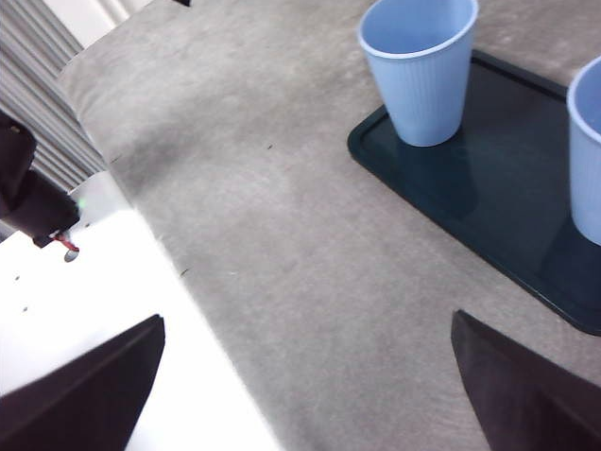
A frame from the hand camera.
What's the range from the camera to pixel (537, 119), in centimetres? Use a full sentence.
Pixel (537, 119) lies at roughly 34.5 cm from the camera.
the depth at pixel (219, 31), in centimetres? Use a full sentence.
The distance from the camera to pixel (219, 31) is 60.8 cm.
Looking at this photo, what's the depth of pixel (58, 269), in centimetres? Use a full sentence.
The range from the camera to pixel (58, 269) is 45.4 cm.
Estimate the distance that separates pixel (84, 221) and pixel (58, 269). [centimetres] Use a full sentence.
The estimated distance from pixel (58, 269) to pixel (84, 221) is 5.9 cm.
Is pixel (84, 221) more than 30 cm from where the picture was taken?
yep
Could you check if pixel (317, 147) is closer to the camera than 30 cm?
nope
